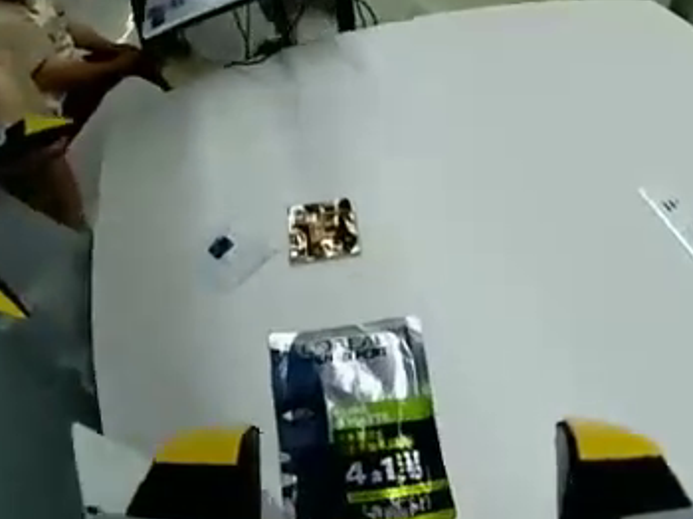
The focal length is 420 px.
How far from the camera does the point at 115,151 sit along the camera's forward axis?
1.626 ft

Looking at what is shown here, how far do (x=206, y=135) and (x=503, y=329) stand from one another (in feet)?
1.311

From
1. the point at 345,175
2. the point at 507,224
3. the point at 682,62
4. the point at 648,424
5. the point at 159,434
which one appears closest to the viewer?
the point at 648,424

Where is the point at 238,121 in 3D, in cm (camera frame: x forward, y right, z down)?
(48.3, -13.7, -16.6)

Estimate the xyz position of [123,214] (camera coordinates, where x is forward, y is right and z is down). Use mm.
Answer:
(426, -256, -47)

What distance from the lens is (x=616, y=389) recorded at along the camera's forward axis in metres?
0.257

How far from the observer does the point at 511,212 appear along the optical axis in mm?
359

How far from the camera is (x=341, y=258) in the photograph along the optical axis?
1.167 feet

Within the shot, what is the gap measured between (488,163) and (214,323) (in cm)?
30.0

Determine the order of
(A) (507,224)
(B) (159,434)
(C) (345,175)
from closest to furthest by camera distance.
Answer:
(B) (159,434) < (A) (507,224) < (C) (345,175)

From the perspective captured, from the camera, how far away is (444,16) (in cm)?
58.4

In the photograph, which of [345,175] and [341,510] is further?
[345,175]

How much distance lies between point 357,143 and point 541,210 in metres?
0.203

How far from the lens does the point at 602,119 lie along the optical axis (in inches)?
16.35

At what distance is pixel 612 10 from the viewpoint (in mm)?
589

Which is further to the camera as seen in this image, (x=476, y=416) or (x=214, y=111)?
(x=214, y=111)

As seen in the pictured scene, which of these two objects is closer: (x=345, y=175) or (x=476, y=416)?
(x=476, y=416)

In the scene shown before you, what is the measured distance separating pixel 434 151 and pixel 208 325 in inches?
10.89

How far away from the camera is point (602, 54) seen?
49.7cm

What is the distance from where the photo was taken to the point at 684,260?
30.1cm

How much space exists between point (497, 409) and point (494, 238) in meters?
0.150

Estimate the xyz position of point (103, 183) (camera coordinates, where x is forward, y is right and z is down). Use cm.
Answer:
(46.3, -31.4, -9.2)

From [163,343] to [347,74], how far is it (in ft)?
1.292
